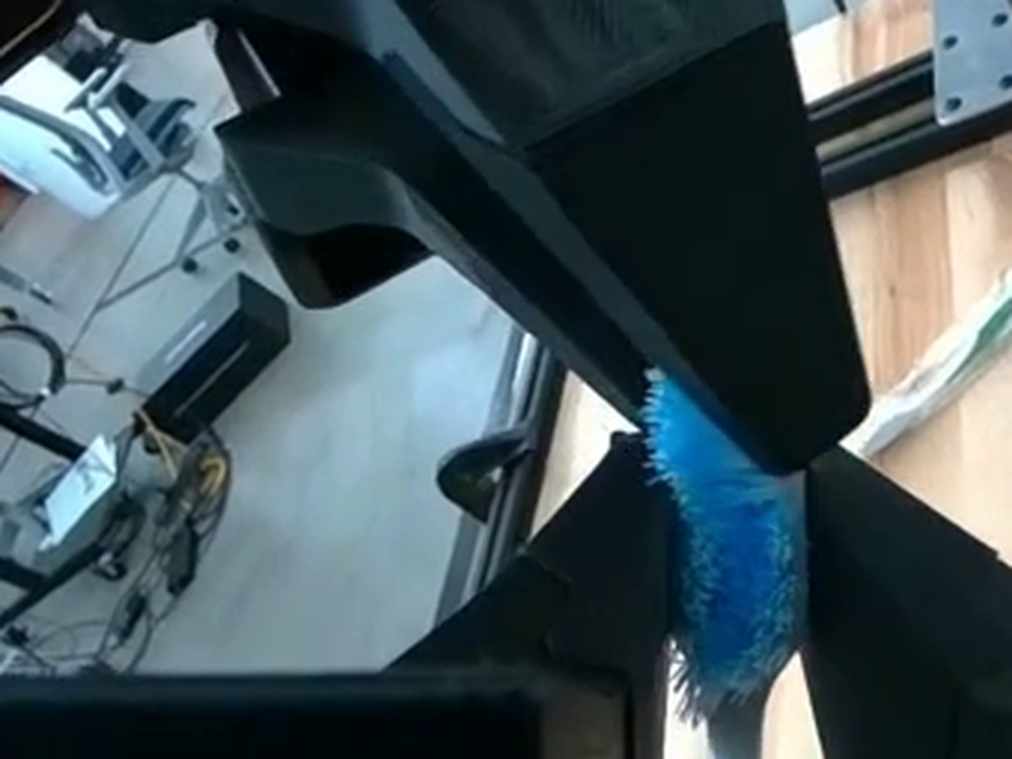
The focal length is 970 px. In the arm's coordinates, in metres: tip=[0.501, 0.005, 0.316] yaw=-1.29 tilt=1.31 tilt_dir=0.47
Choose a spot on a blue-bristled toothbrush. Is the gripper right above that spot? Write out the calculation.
Blue-bristled toothbrush: at (718, 552)
Where the gripper would land: (728, 475)
Gap right in the picture ≈ 0.005 m
Gap up in the picture ≈ -0.019 m
Picture right, in the arm's axes = (cos(yaw), sin(yaw)) = (cos(-1.29), sin(-1.29)) = (0.277, -0.961)
Picture up, in the arm's axes = (-sin(yaw), cos(yaw)) = (0.961, 0.277)
Move = gap right × picture right + gap up × picture up = 0.005 × (0.277, -0.961) + (-0.019) × (0.961, 0.277) = (-0.017, -0.010) m
Goal = tip + move = (0.501, 0.005) + (-0.017, -0.010) = (0.484, -0.005) m
Distance to move = √((-0.017)² + (-0.010)²) = 0.01972 m
Lined up (within 0.02 m)? 0.01972 < 0.02, so yes
